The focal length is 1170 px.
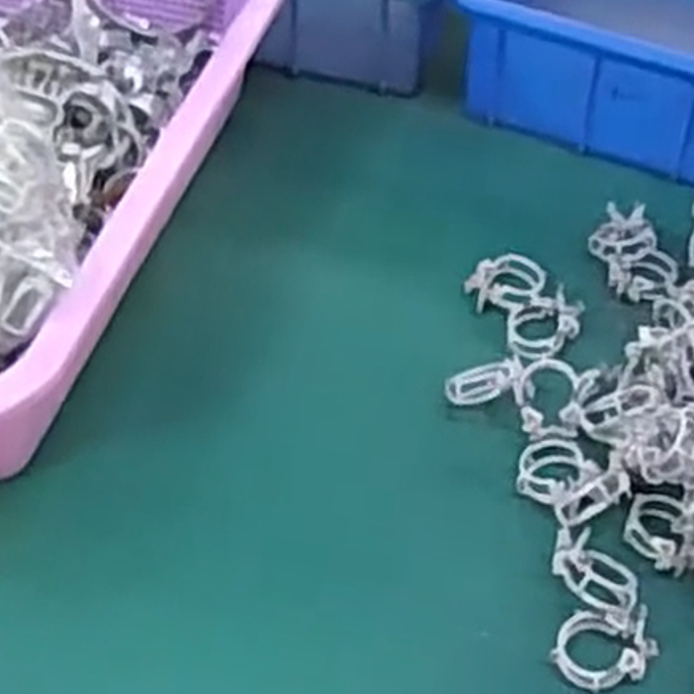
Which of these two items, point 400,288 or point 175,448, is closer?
point 175,448

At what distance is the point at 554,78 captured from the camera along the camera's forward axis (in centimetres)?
53.2

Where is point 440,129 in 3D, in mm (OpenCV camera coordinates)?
(45, -106, 562)

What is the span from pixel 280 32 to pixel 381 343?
18.3 cm

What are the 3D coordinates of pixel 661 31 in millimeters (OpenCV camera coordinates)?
(173, -174, 627)

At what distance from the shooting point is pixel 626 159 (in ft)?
1.77

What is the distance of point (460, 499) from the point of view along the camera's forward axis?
0.43 m

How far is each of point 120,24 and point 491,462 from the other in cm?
28.5

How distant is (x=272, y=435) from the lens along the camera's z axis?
45.3 centimetres

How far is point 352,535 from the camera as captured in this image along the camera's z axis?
426mm

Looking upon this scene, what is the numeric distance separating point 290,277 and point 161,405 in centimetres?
8.1

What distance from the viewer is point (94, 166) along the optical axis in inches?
19.47

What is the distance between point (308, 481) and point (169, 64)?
0.22 m

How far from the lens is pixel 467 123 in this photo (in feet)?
1.86

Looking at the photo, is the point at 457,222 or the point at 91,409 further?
the point at 457,222

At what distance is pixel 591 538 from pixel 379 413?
0.318ft

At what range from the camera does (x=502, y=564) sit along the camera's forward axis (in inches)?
16.27

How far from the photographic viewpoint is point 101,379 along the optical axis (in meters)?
0.46

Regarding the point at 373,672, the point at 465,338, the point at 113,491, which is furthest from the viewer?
the point at 465,338

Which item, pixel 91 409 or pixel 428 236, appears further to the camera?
pixel 428 236

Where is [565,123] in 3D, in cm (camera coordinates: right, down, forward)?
(10.4, -10.6, 54.5)

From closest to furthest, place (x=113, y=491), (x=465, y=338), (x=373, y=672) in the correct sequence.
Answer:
(x=373, y=672)
(x=113, y=491)
(x=465, y=338)

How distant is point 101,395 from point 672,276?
9.52 inches
